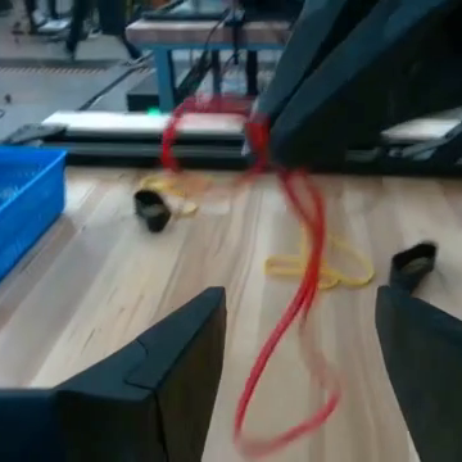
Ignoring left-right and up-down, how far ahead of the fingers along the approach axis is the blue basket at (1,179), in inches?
Something like 12.1 in.
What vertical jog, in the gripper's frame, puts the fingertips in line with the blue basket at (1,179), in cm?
Shift 3.3 cm down.
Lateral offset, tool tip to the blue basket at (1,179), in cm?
Roughly 27.7 cm left.
